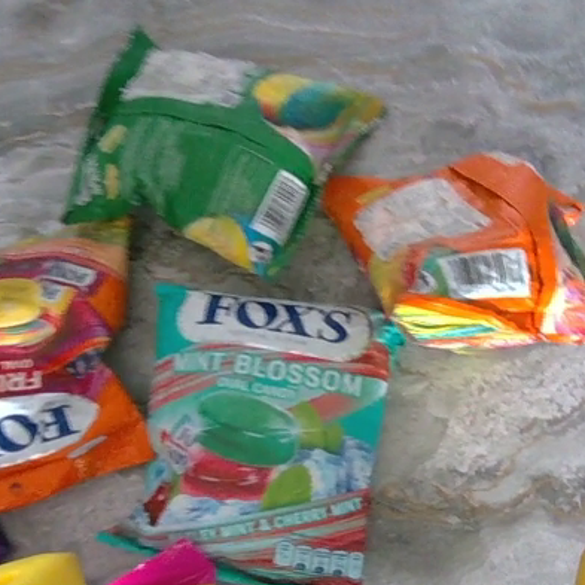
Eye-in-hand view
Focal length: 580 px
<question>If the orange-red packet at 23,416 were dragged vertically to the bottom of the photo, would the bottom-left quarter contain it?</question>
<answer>Yes.</answer>
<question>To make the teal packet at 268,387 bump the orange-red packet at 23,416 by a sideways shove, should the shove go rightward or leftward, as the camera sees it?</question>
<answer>Leftward.</answer>
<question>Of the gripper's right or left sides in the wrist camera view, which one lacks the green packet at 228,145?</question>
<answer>Right.</answer>
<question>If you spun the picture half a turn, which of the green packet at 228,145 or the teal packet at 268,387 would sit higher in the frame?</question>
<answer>The teal packet.</answer>
